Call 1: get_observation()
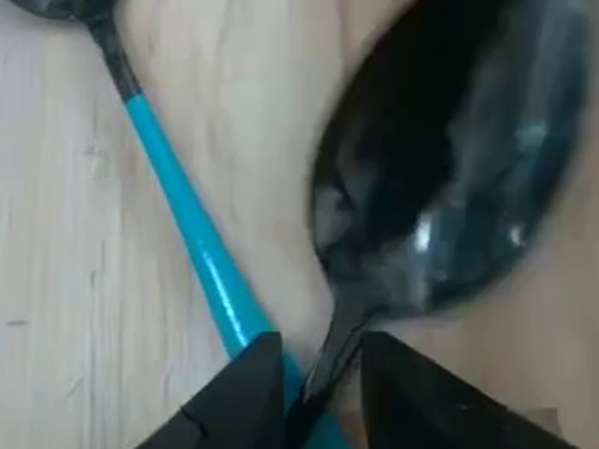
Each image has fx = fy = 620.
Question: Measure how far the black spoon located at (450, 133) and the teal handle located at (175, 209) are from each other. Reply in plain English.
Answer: About 1.9 inches apart.

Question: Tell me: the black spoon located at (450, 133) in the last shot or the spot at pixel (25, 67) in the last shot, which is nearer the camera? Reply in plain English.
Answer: Closer: the black spoon located at (450, 133) in the last shot

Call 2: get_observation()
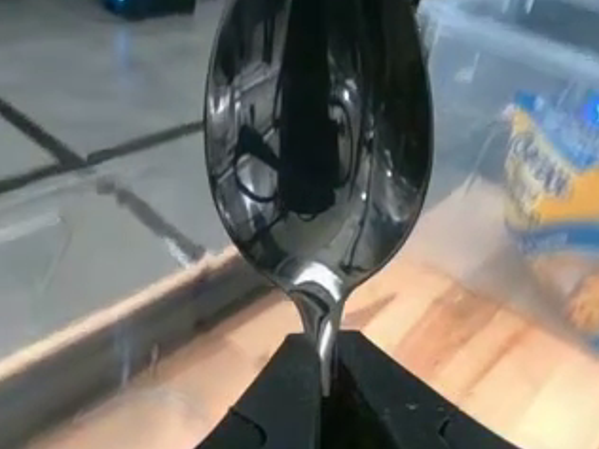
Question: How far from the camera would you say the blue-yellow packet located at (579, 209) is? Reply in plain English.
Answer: Looks like 12.6 inches.

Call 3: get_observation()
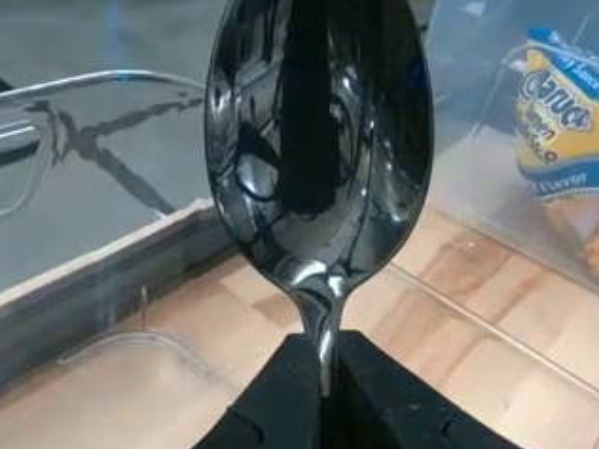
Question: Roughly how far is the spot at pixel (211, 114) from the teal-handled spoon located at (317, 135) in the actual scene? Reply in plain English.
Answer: Roughly 0.8 inches.

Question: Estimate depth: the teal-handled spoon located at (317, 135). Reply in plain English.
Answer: Its depth is about 4.3 inches.

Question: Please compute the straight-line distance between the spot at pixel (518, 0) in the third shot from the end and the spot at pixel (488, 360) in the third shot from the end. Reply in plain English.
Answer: approx 2.2 inches

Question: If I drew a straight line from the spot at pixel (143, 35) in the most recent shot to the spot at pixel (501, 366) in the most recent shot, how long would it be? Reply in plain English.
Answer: About 109.4 inches apart.

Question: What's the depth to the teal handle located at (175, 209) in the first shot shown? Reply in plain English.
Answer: Roughly 4.3 inches from the viewpoint.

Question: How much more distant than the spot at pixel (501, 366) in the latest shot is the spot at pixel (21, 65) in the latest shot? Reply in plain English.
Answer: Roughly 81.0 inches.

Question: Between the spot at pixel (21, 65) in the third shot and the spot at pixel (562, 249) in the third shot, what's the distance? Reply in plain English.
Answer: About 95.0 inches apart.

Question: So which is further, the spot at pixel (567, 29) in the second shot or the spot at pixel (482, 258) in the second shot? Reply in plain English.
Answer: Farther: the spot at pixel (567, 29) in the second shot

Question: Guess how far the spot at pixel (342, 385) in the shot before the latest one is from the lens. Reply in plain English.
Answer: Roughly 3.4 inches from the viewpoint.

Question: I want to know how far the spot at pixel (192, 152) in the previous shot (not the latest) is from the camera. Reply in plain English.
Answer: Its depth is about 87.9 inches.

